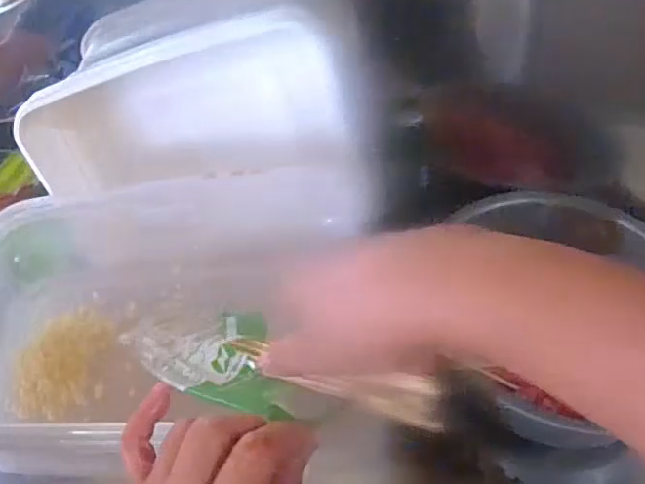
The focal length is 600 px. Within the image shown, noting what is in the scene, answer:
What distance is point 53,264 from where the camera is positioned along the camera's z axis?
0.604m

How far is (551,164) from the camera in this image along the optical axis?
77.8cm

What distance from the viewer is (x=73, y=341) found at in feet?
1.617

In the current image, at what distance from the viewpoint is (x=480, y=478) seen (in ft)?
1.565

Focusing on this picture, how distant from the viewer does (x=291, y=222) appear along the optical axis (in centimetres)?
52.4

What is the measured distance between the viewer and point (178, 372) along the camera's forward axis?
1.287 ft

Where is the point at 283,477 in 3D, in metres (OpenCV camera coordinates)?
(-0.019, 0.109, 0.264)

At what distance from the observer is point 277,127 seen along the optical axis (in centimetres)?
52.3

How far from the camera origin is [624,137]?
2.872ft

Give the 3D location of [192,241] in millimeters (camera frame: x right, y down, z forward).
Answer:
(-119, -3, 546)

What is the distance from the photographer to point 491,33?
122.3 centimetres
